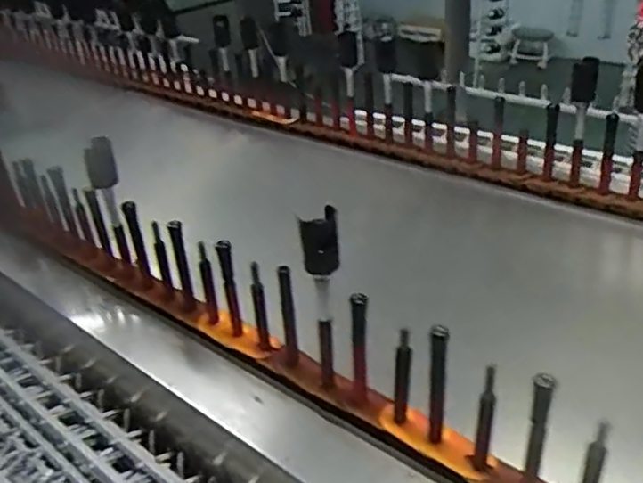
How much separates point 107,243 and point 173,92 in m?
0.996

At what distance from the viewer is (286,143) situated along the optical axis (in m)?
1.606

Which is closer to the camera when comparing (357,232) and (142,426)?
(142,426)

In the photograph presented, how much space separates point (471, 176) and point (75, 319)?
0.784m

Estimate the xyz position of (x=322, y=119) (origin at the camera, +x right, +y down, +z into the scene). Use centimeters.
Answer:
(0.3, -29.8, 161.8)

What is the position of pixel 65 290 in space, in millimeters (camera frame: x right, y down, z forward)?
(-425, 82, 1094)

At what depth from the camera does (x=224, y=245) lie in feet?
2.717

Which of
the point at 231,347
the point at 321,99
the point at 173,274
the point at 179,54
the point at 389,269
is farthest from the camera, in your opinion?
the point at 179,54

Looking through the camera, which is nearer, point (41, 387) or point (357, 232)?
point (41, 387)

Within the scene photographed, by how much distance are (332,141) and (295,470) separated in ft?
3.113

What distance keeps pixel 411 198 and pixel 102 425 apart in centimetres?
74.8

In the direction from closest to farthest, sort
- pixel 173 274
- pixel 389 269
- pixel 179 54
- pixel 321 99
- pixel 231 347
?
pixel 231 347
pixel 173 274
pixel 389 269
pixel 321 99
pixel 179 54

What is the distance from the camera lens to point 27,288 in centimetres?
114.8

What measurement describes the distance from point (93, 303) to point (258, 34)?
883mm

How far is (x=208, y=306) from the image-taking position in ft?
3.047

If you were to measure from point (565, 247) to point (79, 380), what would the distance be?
809 millimetres

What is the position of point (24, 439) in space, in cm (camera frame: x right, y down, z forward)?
(-43.7, 29.2, 97.1)

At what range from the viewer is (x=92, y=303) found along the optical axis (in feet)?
3.423

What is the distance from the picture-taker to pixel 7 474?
91.0 cm

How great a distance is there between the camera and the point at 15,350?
3.711ft

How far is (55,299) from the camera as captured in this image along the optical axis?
1.105 meters

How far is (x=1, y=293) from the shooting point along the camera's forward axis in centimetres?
121.9
